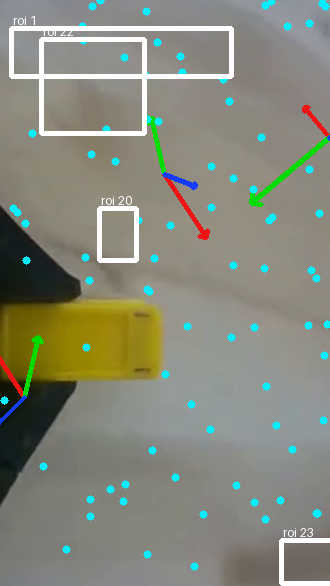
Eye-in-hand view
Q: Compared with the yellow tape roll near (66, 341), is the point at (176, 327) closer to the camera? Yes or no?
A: no
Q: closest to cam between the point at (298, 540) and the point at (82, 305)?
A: point at (82, 305)
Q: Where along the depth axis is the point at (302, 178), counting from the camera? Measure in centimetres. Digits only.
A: 16.0
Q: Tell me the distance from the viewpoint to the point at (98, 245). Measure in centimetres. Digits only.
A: 12.2
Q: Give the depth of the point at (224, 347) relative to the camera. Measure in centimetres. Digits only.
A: 14.2
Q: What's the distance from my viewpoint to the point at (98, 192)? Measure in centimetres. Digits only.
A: 12.2
